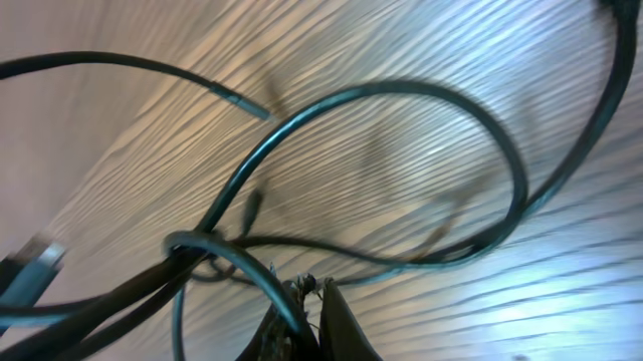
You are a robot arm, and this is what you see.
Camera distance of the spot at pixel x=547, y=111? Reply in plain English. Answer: Relative to the camera, the spot at pixel x=547, y=111 sits at a depth of 13.7cm.
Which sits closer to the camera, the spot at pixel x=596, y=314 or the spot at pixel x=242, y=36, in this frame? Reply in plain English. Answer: Looking at the spot at pixel x=596, y=314 and the spot at pixel x=242, y=36, what sits nearer the lens is the spot at pixel x=596, y=314.
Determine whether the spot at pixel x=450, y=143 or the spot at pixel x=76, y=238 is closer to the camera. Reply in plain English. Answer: For the spot at pixel x=450, y=143 versus the spot at pixel x=76, y=238, closer to the camera is the spot at pixel x=450, y=143.
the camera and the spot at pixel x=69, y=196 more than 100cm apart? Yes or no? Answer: No.
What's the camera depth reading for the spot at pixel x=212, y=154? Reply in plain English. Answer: The range from the camera to the spot at pixel x=212, y=154 is 25.5cm.
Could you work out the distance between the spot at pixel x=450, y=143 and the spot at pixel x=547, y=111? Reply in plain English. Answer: As the crow flies, the spot at pixel x=450, y=143 to the spot at pixel x=547, y=111 is 4.1cm.
